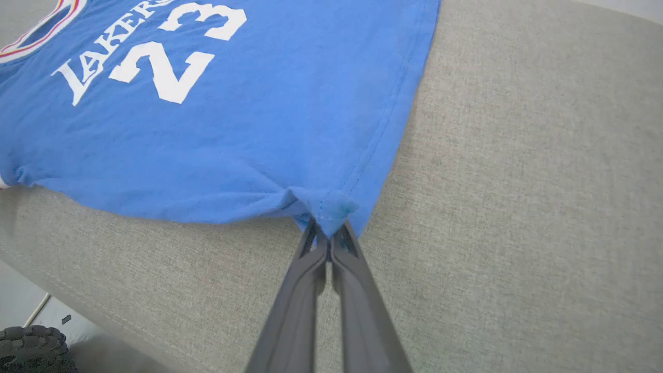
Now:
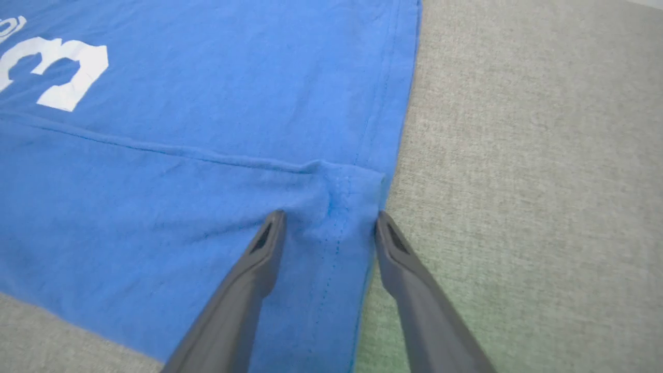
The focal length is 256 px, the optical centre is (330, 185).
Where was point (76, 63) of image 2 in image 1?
[225, 17]
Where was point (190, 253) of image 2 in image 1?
[308, 103]
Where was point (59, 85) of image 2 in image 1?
[216, 27]
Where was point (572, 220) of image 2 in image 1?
[526, 105]
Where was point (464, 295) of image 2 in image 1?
[459, 132]
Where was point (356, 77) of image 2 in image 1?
[400, 30]
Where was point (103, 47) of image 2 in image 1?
[241, 10]
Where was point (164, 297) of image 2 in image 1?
[296, 120]
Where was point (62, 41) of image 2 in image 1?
[212, 5]
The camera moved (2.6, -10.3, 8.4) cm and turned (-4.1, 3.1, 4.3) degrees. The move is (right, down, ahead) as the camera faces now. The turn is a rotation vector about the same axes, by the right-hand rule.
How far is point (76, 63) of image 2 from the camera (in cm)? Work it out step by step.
Same point in image 1: (225, 17)
Lens distortion: too large to triangulate
Estimated depth ≈ 15.1 cm
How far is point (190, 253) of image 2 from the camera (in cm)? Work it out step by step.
Same point in image 1: (308, 103)
Lens distortion: small
Without the rotation = (308, 103) rotated by (4.1, -3.1, -4.3) degrees = (286, 84)
Disparity in y = 84 - 253 = -169 px
Pixels from centre = 84 - 185 = -101 px
Depth = (focal length · move down - pixels from centre · move ahead) / disparity = (256 · (-10.3) - (-101) · 8.4) / (-169) = (-2636.8 - (-848.4)) / (-169) = -1788.4 / (-169) = 10.6 cm
